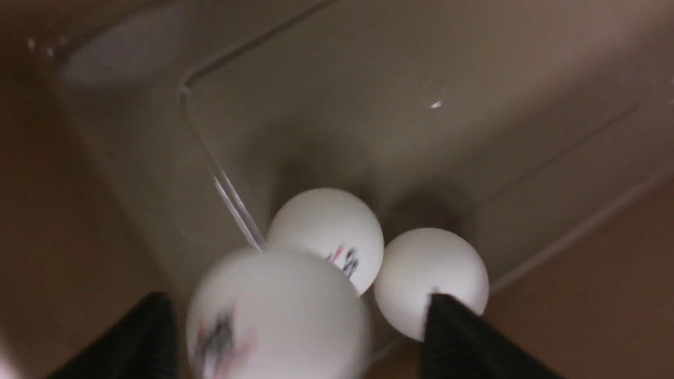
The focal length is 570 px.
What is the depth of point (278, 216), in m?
0.19
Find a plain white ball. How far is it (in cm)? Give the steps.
Position in the image: (433, 262)
Edge pixels: (376, 303), (480, 257)
Span in the image = √((480 - 376)² + (303 - 257)²) = 114 px
True span ≈ 3.8 cm
Depth = focal length · true span / span in the image = 570 · 3.8 / 114 = 19.0 cm
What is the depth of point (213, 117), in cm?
20.2
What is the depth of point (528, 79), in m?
0.23
